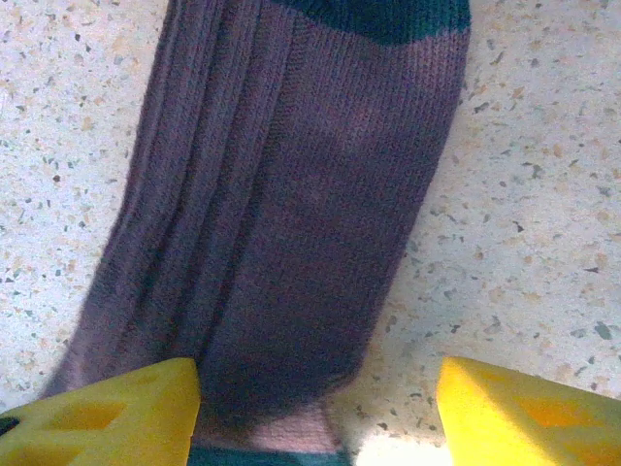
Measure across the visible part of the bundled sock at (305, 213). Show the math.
Real size ≈ 8.7 cm
Edges: (132, 158), (404, 245)
Size in pixels = √((404 − 132)² + (245 − 158)²) = 286 px
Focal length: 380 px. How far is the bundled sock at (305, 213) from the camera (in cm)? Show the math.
Distance = focal length × real size / size in pixels = 380 × 8.7 / 286 = 11.6 cm
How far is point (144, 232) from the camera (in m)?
0.116
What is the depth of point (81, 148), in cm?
12.1
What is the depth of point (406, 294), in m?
0.106
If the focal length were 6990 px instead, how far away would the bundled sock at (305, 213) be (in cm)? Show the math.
Distance = focal length × real size / size in pixels = 6990 × 8.7 / 286 = 212.6 cm
